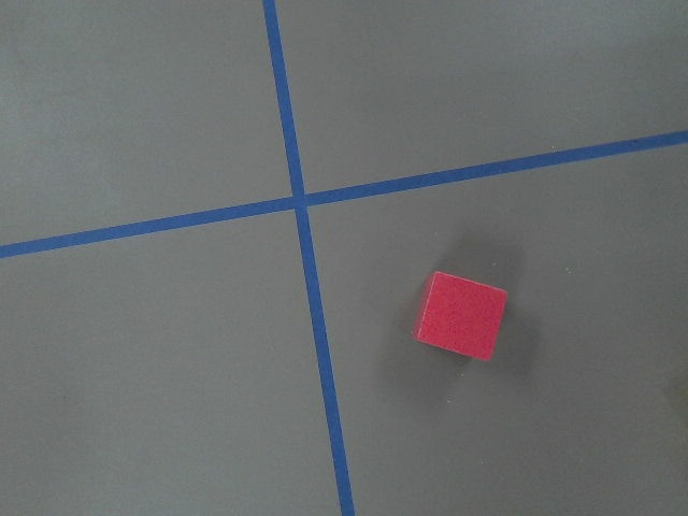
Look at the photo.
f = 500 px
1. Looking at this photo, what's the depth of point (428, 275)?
about 39.2 centimeters
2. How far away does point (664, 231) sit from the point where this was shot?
about 38.7 centimeters
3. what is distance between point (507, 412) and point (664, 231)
about 18.6 centimeters
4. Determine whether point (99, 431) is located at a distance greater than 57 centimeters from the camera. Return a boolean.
false
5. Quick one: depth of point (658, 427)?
about 37.6 centimeters
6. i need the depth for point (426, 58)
about 40.5 centimeters
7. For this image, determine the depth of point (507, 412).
about 38.2 centimeters
